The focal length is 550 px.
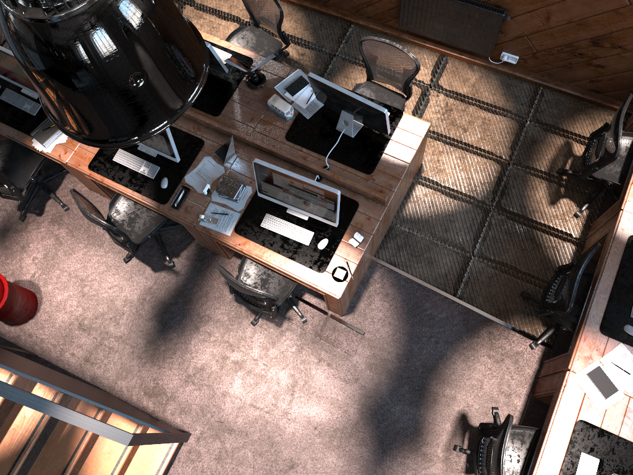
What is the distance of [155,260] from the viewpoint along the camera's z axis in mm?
5303

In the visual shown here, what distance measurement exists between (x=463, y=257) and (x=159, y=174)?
2.84 metres

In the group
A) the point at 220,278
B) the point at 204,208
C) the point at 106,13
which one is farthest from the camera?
the point at 220,278

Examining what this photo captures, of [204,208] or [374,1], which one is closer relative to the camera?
[204,208]

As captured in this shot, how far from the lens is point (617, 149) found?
423cm

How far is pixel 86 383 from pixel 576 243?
4.65 m

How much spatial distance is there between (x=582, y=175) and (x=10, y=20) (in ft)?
15.4

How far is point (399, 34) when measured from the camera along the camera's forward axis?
5.88 metres

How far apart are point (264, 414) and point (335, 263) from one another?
59.0 inches

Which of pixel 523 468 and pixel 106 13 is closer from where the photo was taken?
pixel 106 13

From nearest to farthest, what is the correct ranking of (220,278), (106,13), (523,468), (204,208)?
1. (106,13)
2. (523,468)
3. (204,208)
4. (220,278)

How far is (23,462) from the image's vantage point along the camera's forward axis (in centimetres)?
400

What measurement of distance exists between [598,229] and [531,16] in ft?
6.56

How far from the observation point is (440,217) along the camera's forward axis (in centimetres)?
523

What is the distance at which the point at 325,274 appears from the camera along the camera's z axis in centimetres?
436

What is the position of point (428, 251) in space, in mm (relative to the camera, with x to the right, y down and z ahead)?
(1044, 130, 5127)

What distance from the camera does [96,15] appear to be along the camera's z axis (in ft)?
3.60

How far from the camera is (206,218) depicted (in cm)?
455

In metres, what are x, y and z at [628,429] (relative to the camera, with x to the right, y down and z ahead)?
(2.17, 1.34, 3.82)

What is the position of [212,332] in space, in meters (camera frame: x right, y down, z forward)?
(-0.95, 0.87, 5.02)

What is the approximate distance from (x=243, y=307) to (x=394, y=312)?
4.54 ft

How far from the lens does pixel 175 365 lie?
495cm
